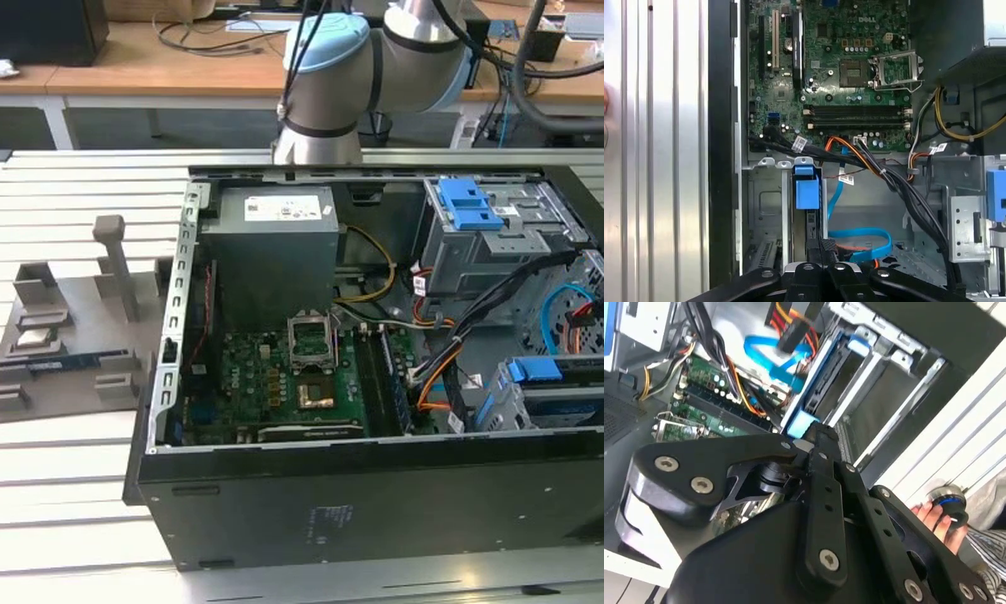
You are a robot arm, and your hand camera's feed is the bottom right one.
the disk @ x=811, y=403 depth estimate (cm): 22.5
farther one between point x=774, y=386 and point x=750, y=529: point x=774, y=386
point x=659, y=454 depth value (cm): 7.6
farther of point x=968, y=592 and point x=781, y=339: point x=781, y=339
